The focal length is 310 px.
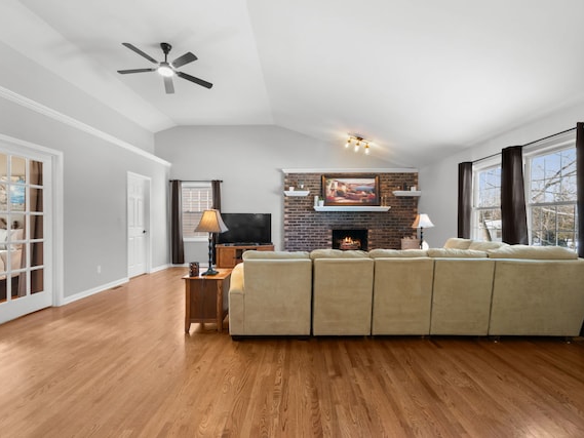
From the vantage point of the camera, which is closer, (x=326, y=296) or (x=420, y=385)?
(x=420, y=385)

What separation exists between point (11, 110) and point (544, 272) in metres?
5.73

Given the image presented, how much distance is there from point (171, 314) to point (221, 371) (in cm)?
172

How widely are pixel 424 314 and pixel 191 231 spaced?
19.5 feet

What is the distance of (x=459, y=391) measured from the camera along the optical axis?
2.03 metres

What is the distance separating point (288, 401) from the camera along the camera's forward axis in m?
1.95

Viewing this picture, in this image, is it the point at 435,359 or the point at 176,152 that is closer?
the point at 435,359

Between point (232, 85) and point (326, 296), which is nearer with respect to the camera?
point (326, 296)

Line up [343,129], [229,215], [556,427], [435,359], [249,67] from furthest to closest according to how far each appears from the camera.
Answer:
[229,215], [343,129], [249,67], [435,359], [556,427]

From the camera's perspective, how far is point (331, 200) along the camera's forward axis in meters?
7.20

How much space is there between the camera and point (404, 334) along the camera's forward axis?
2931 mm

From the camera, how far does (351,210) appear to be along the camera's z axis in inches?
282

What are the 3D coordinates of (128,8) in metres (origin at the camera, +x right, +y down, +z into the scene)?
(-1.74, -2.26, 3.40)

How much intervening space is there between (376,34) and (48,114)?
13.2 feet

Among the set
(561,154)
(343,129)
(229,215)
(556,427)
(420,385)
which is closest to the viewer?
(556,427)

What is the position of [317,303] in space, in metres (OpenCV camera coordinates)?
(0.24, 0.79, 2.88)

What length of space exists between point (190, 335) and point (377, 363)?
1806 millimetres

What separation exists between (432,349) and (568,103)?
2.80 meters

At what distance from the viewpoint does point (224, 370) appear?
236 cm

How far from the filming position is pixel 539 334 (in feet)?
9.34

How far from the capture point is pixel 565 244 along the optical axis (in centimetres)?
333

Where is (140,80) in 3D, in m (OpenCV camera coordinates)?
(-2.45, -2.24, 5.13)

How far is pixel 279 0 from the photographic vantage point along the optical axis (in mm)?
2987
